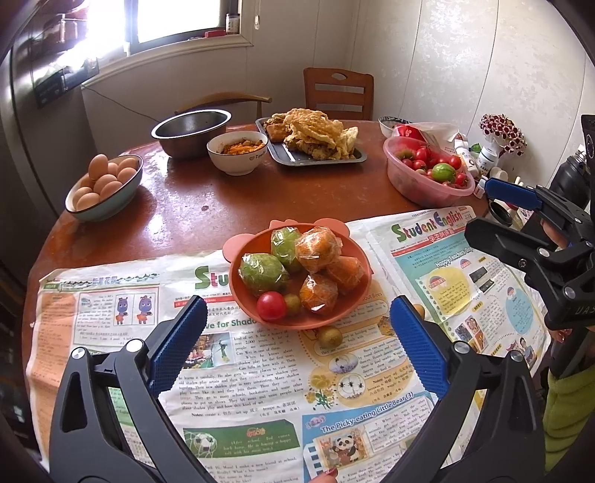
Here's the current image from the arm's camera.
(1) What's the actual width across the red tomato seen at <271, 307>?
Solution: About 2.7 cm
